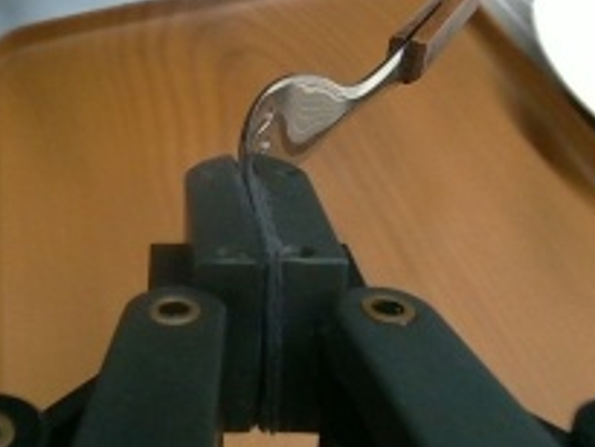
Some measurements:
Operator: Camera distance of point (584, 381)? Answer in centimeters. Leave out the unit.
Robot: 23.3
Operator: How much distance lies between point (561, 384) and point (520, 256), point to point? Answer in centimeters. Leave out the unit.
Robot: 5.0
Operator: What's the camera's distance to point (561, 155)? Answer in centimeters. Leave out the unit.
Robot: 29.1
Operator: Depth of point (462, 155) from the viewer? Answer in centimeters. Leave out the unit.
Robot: 29.0
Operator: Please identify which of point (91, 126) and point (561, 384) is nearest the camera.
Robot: point (561, 384)
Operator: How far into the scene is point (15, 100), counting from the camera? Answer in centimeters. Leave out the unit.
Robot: 30.2
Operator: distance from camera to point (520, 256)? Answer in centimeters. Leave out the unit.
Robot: 26.0
